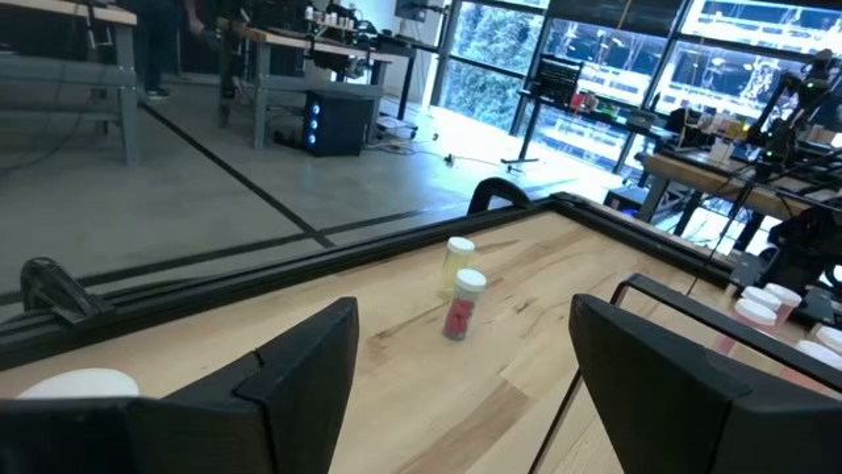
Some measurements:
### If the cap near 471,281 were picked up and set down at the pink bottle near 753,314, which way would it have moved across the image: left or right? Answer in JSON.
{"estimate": "right"}

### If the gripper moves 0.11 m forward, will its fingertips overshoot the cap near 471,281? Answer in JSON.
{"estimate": false}

